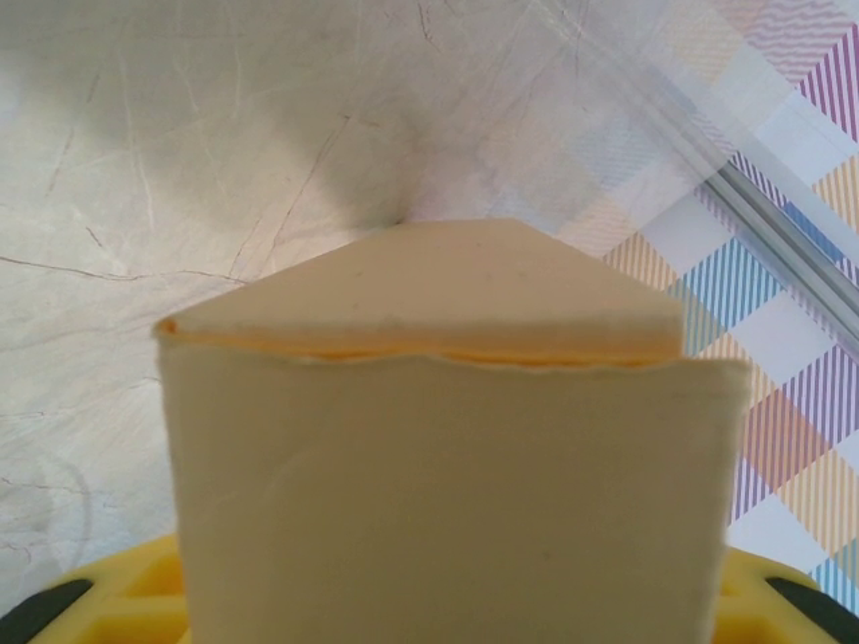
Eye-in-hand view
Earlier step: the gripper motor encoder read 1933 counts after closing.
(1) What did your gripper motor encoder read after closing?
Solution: 1933 counts
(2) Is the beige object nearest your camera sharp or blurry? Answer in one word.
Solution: Blurry
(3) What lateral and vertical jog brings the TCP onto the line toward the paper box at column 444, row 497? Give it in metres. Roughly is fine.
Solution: right 0.00 / up 0.04
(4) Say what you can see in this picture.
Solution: A beige, box-like object with an orange strip along its edge is close to the camera between yellow gripper parts, above a pale veined surface and a colourful checked pattern.
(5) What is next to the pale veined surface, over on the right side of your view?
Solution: A colourful checked and striped pattern is next to it.
